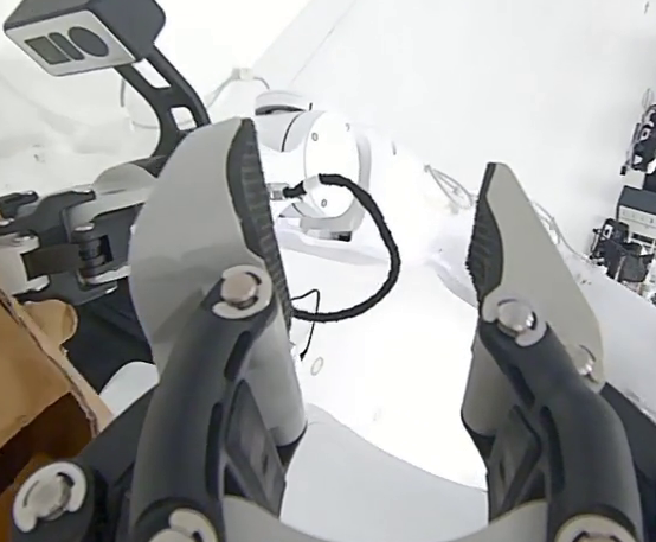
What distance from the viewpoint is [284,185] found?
0.350m

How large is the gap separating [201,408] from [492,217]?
69 mm

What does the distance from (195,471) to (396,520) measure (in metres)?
0.410

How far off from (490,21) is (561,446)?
2753 millimetres

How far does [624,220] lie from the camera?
18.889ft

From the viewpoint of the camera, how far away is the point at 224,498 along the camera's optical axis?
2.75 inches

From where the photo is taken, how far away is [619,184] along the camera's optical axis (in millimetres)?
5805

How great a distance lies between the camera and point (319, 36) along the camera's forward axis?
161.2 centimetres

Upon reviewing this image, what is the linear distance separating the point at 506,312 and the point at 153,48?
0.239 meters

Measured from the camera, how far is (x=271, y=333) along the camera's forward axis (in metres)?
0.091

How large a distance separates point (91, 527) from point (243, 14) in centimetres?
50.3

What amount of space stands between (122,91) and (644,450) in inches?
17.54

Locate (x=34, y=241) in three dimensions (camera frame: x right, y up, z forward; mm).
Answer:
(-118, 12, 237)

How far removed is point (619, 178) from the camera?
5750 mm

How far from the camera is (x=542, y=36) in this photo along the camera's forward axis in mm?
3042

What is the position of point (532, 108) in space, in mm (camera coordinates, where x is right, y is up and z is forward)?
(1266, 994, 3324)

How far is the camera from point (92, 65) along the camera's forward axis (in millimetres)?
261

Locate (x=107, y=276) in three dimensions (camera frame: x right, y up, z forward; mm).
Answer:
(-93, -2, 251)
